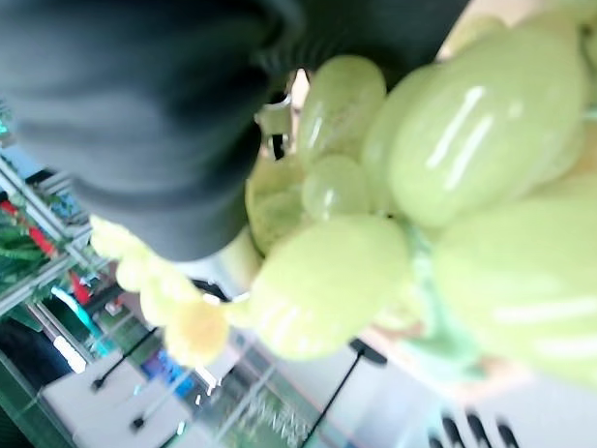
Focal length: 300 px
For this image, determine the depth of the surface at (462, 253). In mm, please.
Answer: Close to 68 millimetres.
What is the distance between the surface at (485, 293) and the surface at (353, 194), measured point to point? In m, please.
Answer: I'd say 0.038 metres.
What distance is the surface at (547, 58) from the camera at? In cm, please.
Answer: Roughly 5.8 centimetres from the viewpoint.
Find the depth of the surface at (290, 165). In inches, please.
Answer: 4.5 inches.
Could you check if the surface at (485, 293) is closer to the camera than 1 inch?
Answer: Nope
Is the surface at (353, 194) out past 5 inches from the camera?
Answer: Nope
